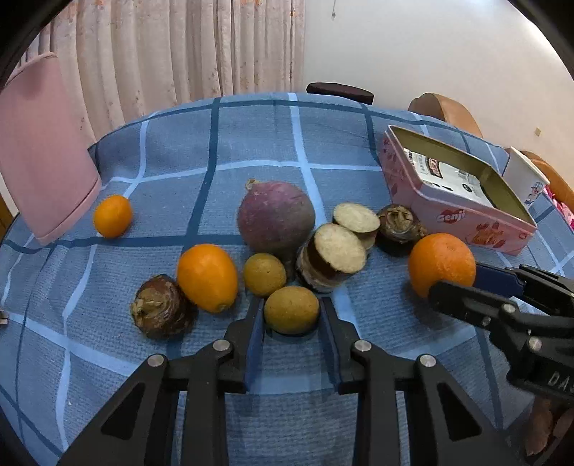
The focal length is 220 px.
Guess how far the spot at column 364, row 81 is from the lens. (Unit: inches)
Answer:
69.3 in from the camera.
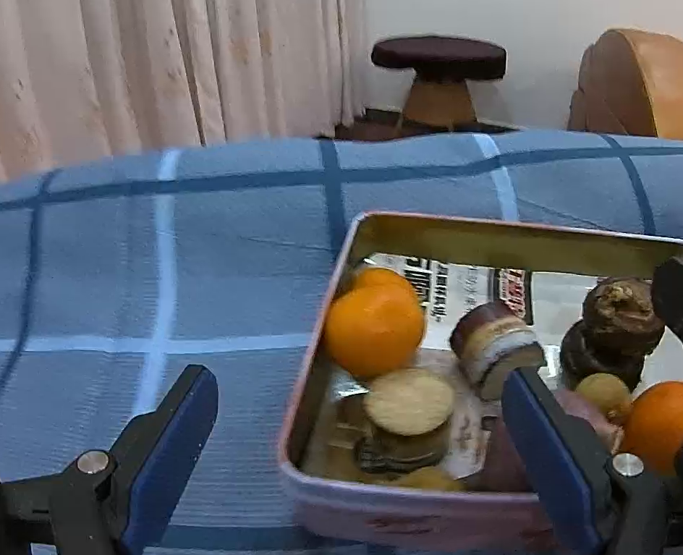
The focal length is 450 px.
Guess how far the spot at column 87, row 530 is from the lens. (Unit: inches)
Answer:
2.1 in from the camera.
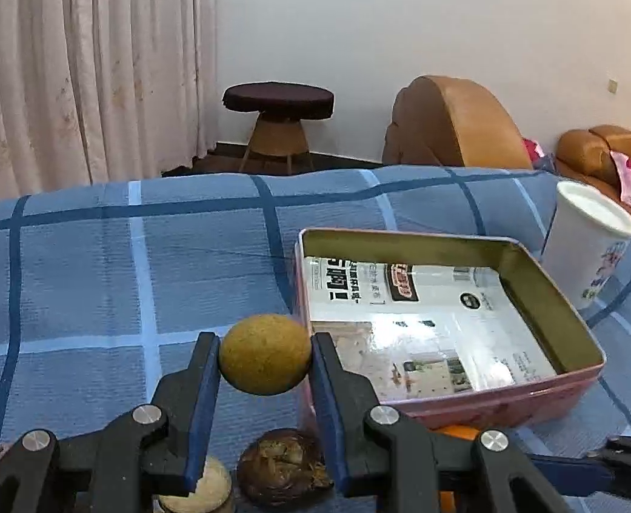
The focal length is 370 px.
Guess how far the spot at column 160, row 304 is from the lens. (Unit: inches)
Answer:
9.7 in from the camera.
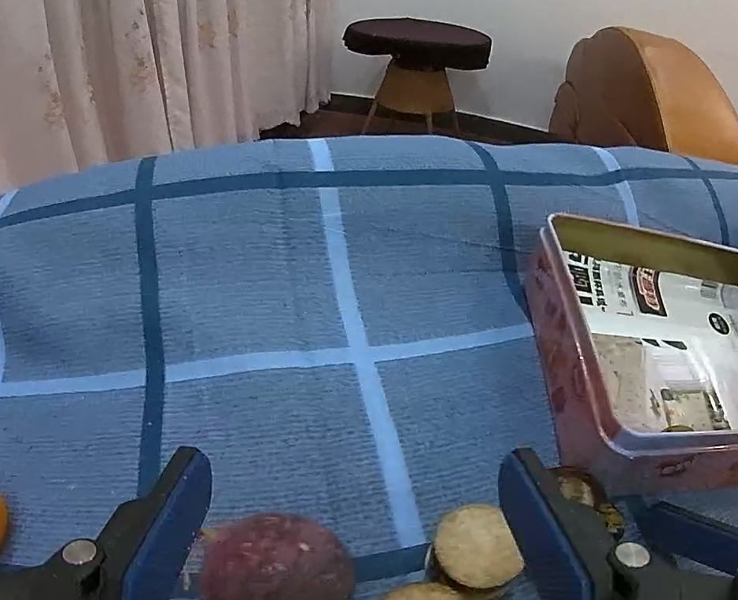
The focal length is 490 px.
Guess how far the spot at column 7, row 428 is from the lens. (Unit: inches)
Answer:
7.4 in from the camera.
